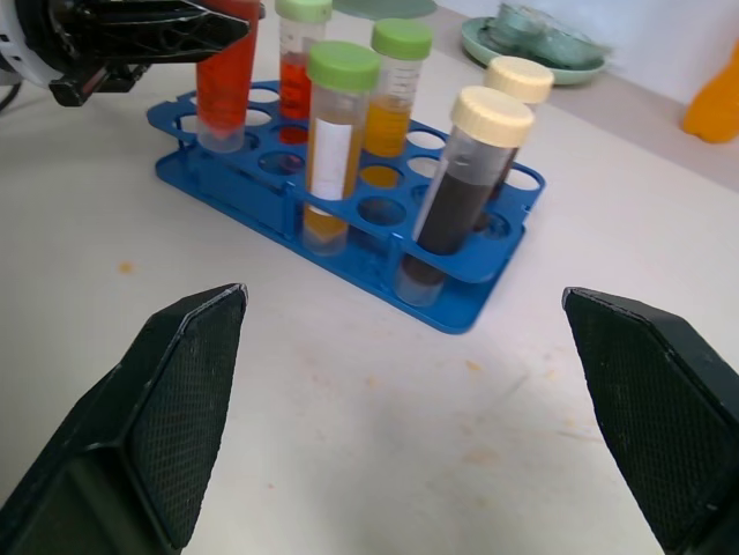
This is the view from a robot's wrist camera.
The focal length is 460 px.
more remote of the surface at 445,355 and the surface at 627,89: surface at 627,89
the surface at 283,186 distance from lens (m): 0.26
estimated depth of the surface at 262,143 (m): 0.29
